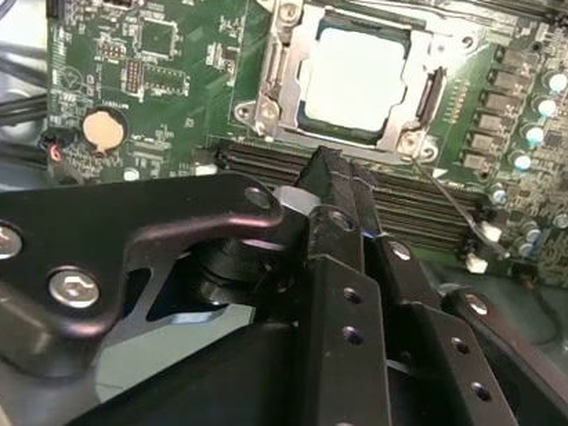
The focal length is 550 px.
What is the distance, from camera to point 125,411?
0.063 meters

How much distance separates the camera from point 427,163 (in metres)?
0.277

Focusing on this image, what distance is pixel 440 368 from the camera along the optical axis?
8.6 cm

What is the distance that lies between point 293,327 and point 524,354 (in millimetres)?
50

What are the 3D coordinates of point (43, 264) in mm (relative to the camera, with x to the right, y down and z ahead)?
(-31, 7, 71)

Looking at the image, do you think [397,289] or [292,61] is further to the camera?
[292,61]

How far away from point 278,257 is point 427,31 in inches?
6.69

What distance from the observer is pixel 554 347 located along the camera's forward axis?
0.261 m

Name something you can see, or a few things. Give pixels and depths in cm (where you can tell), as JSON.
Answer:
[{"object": "thin wire lever", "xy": [469, 220]}, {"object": "cpu cover", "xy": [372, 7], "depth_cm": 24.1}]

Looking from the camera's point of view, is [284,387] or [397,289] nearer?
[284,387]

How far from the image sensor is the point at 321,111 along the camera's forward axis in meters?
0.258

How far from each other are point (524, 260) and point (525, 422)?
0.724 feet

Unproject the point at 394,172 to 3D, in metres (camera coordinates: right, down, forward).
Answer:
(0.057, -0.021, 0.280)

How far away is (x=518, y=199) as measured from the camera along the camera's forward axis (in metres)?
0.283

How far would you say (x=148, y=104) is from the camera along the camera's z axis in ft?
0.886

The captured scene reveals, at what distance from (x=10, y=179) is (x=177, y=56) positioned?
11.7 centimetres

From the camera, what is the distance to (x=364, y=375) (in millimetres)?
74

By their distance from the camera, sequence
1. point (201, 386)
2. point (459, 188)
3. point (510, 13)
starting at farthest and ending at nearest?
point (459, 188) > point (510, 13) > point (201, 386)
